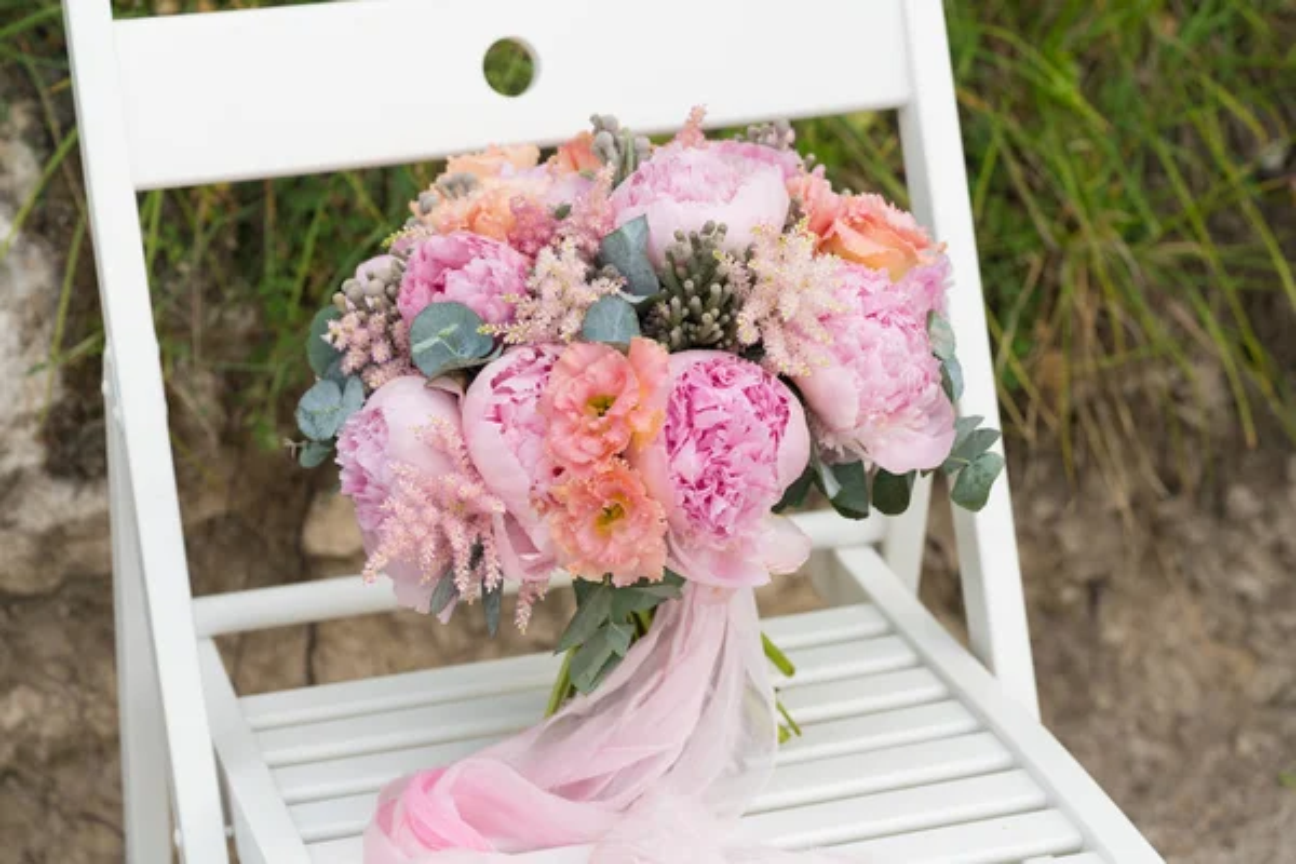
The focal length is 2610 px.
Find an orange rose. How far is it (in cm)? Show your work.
Location: (878, 236)
Endpoints: (832, 221), (932, 251)
Size in pixels = √((932 - 832)² + (251 - 221)²) = 104 px
Actual size ≈ 5.3 cm
Distance = focal length × actual size / size in pixels = 2610 × 5.3 / 104 = 133.0 cm
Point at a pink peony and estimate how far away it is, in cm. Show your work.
Location: (726, 469)
Endpoints: (718, 353), (737, 586)
Size in pixels = √((737 - 718)² + (586 - 353)²) = 234 px
Actual size ≈ 11.1 cm
Distance = focal length × actual size / size in pixels = 2610 × 11.1 / 234 = 123.8 cm
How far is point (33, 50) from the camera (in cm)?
182.8
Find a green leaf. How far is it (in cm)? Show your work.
Location: (448, 340)
Endpoints: (411, 344), (491, 338)
Size in pixels = √((491 - 411)² + (344 - 338)²) = 80 px
Actual size ≈ 3.9 cm
Distance = focal length × actual size / size in pixels = 2610 × 3.9 / 80 = 127.2 cm
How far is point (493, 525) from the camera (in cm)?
126.4
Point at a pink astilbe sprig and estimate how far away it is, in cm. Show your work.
Location: (441, 519)
Endpoints: (428, 424), (461, 597)
Size in pixels = √((461 - 428)² + (597 - 424)²) = 176 px
Actual size ≈ 8.4 cm
Distance = focal length × actual size / size in pixels = 2610 × 8.4 / 176 = 124.6 cm
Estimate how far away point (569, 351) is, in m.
1.238
